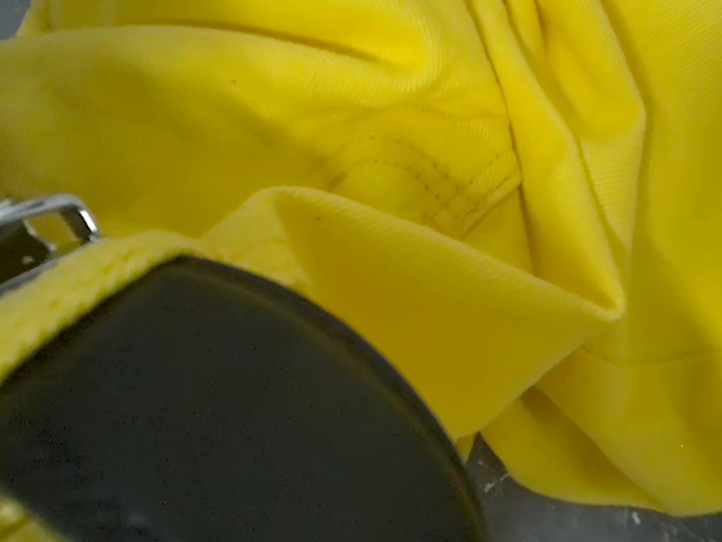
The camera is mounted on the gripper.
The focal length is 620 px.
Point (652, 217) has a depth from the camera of 15.9cm.
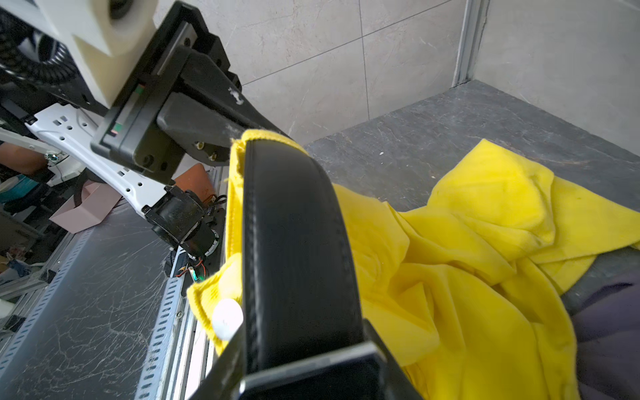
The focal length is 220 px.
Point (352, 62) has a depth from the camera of 59.9cm.
